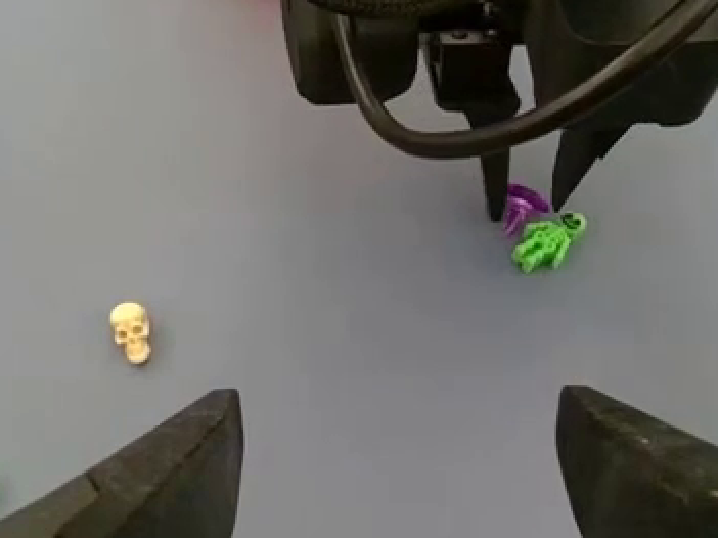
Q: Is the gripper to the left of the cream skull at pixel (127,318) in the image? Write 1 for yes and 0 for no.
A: 0
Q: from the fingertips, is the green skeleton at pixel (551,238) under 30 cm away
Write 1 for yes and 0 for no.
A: 1
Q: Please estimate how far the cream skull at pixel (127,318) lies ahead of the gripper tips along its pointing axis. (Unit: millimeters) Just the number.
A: 145
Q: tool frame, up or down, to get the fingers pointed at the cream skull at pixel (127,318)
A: down
